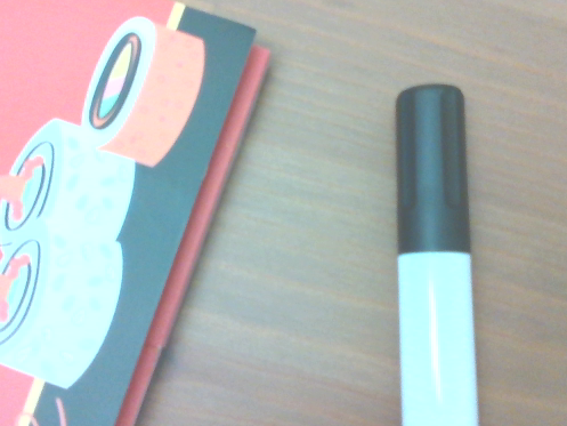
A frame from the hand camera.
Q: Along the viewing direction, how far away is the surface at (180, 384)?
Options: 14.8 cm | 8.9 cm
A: 14.8 cm
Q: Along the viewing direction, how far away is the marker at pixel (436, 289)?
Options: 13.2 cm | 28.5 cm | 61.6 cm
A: 13.2 cm
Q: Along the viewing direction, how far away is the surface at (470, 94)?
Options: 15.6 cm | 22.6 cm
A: 15.6 cm
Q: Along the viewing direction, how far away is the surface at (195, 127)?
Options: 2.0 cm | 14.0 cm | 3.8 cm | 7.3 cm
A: 14.0 cm
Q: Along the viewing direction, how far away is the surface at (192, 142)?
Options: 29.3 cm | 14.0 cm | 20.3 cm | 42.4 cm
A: 14.0 cm
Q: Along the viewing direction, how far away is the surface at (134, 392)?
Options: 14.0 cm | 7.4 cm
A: 14.0 cm
